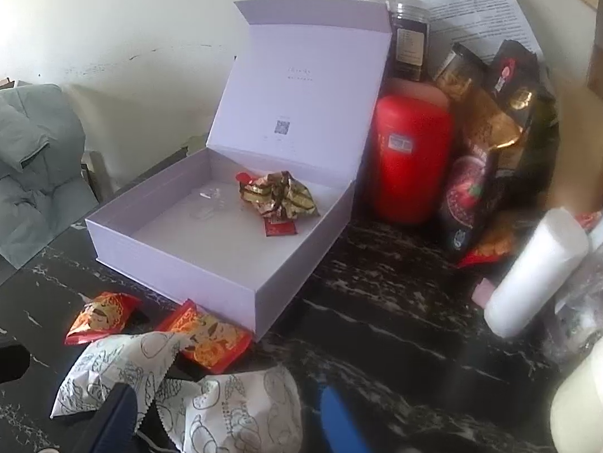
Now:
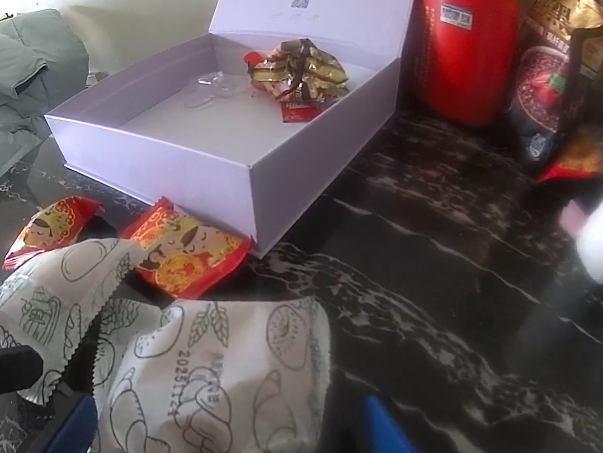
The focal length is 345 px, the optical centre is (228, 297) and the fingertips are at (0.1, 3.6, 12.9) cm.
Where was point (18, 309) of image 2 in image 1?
[115, 374]
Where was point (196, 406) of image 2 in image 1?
[240, 427]
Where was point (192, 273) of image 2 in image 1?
[217, 353]
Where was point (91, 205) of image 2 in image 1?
[134, 301]
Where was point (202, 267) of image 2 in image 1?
[222, 349]
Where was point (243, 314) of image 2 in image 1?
[249, 379]
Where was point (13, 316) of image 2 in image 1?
[111, 378]
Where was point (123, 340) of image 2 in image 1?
[174, 404]
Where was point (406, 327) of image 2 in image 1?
[349, 381]
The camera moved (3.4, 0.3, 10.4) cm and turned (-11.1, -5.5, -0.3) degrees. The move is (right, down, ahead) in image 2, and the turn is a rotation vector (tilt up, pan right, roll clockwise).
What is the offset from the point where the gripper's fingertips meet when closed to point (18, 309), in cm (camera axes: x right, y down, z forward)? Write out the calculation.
Same point in image 1: (115, 374)
Lens distortion: too large to triangulate
Depth ≈ 12.2 cm
Right of the camera ≈ -8.6 cm
Down from the camera ≈ 0.5 cm
Offset = (right, down, depth) − fingertips = (-8.6, 0.5, 12.2) − (0.1, 3.6, 12.9) = (-8.7, -3.1, -0.7) cm
Between the fingers? no
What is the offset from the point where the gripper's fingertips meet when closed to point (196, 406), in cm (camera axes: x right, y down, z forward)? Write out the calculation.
Same point in image 1: (240, 427)
Lens distortion: small
Corrected for the turn = (240, 427) rotated by (11.1, 5.5, 0.3) degrees = (272, 356)
Disparity in x = 272 − 196 = 76 px
Pixels from centre = 272 − 228 = 44 px
Depth = (focal length × move right − pixels from centre × move ahead) / disparity = (345 × 3.4 − 44 × 10.4) / 76 = (1173 − 457.6) / 76 = 715.4 / 76 = 9.4 cm
Right of the camera = (x − centre x) × depth / focal length = (196 − 228) × 9.4 / 345 = -0.9 cm
Down from the camera = (y − centre y) × depth / focal length = (406 − 297) × 9.4 / 345 = 3.0 cm
Offset = (right, down, depth) − fingertips = (-0.9, 3.0, 9.4) − (0.1, 3.6, 12.9) = (-1.0, -0.6, -3.5) cm
Between the fingers? maybe
